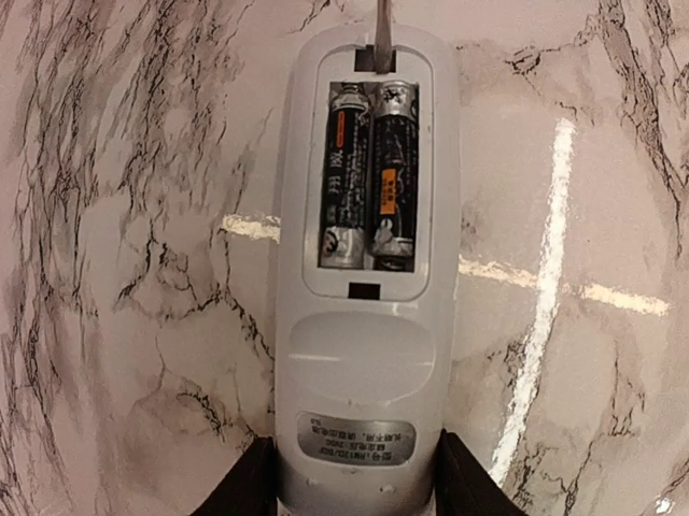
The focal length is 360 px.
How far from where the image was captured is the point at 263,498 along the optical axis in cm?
7.5

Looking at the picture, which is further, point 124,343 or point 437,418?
point 124,343

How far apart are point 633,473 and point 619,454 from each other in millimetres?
13

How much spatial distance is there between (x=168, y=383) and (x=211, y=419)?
0.064ft

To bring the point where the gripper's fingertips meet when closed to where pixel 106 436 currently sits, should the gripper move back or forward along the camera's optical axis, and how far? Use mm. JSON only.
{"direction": "forward", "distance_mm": 21}

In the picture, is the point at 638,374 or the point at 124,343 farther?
the point at 124,343

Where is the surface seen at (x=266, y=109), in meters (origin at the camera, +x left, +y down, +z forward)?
(0.026, -0.049, 0.104)

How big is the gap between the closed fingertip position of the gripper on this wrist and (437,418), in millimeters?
28

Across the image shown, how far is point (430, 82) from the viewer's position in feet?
0.263

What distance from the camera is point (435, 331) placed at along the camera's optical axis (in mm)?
79

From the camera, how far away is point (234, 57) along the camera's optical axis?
0.349 ft

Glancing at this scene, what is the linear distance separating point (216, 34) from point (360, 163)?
0.084 m

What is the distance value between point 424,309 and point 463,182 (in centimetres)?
4.0

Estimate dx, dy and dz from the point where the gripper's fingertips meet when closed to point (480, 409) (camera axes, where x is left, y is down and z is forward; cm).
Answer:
(-3.6, -1.2, 0.2)

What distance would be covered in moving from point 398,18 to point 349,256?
8.2 cm

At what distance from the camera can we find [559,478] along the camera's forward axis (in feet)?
0.296

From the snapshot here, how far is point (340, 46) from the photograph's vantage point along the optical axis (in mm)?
82

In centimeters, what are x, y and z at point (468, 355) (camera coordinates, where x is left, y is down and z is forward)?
(-3.3, 2.5, 9.5)

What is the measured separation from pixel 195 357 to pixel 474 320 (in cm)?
8.6

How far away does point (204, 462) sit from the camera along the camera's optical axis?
107 mm

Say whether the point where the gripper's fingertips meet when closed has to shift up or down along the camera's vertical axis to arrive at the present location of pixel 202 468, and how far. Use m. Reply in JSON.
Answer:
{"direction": "down", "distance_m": 0.018}

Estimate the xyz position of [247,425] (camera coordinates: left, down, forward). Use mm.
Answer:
(33, 50, 105)

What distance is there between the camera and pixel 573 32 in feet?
0.295

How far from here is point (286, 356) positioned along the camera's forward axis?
0.083 meters

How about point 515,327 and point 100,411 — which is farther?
point 100,411
